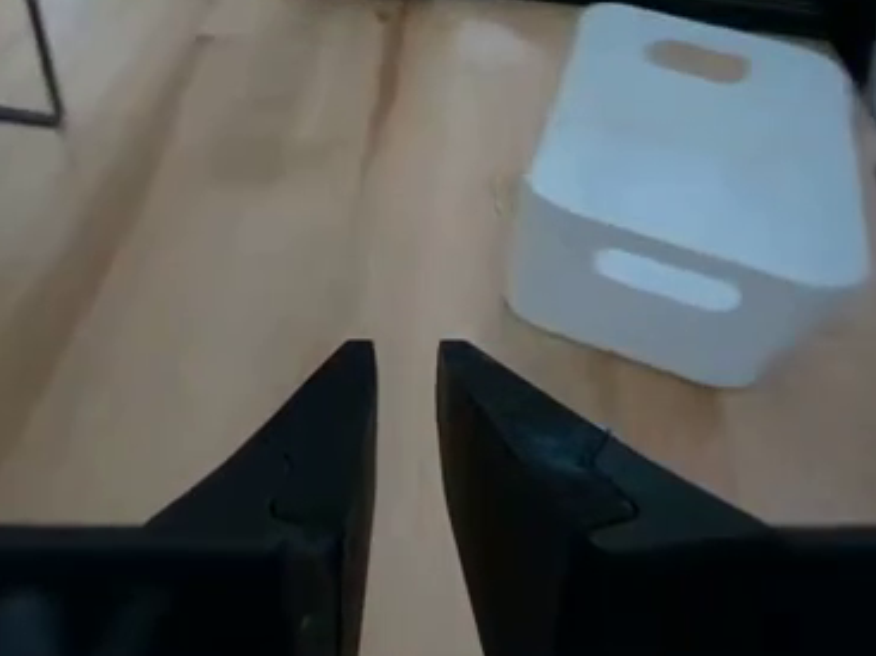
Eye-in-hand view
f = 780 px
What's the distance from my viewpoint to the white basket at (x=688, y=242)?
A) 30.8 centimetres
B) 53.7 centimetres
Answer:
A
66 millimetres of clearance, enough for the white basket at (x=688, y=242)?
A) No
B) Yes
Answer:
A
